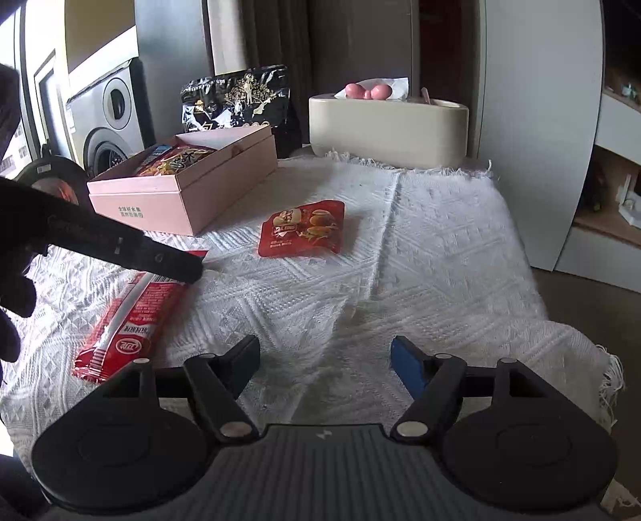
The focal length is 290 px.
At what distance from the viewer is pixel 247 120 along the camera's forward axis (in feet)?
1.485

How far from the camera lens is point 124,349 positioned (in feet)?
0.490

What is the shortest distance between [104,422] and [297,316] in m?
0.139

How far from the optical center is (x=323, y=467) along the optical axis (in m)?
0.044

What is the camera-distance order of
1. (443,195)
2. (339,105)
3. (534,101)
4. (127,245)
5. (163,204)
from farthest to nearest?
(534,101), (339,105), (443,195), (163,204), (127,245)

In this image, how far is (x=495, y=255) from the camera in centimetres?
23.2

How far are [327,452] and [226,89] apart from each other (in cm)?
54.7

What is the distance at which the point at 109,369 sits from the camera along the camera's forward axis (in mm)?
138

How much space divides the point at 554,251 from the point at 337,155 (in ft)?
3.372

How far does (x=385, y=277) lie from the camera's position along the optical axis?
217 millimetres

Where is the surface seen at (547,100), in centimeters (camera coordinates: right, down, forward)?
(71.2, -54.2, 62.8)

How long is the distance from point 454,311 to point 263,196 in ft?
0.833

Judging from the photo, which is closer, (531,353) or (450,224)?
(531,353)

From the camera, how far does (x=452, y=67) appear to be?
889mm

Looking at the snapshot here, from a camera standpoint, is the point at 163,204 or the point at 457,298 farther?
the point at 163,204

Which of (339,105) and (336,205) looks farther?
(339,105)

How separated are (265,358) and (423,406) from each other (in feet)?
0.364

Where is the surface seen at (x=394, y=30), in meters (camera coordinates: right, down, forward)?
(0.202, -0.678, 0.623)

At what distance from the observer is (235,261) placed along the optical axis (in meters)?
0.244

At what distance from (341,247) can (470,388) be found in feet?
0.591

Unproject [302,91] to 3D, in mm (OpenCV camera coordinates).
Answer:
(-54, -484, 703)

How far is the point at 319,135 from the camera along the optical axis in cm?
41.7

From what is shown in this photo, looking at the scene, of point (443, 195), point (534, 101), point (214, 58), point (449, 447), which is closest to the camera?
point (449, 447)
